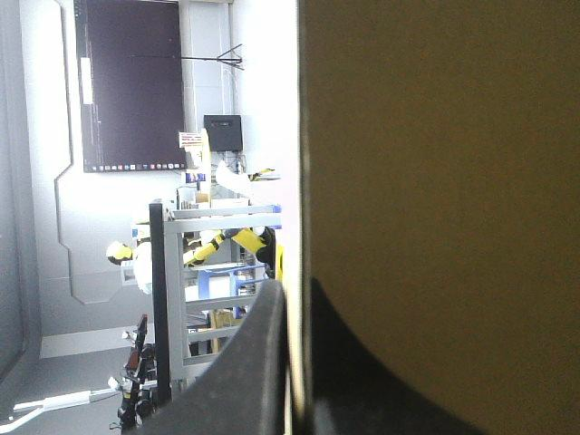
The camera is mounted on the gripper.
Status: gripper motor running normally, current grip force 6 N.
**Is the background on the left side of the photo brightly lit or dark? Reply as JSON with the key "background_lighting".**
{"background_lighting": "bright"}

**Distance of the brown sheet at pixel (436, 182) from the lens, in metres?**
0.10 metres

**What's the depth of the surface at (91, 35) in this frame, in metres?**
4.80 metres

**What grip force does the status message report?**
The status message reports a grip force of 6 N.

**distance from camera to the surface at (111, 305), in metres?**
5.03 metres

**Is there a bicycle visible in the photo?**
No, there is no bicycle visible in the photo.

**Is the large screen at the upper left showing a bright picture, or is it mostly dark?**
Mostly dark

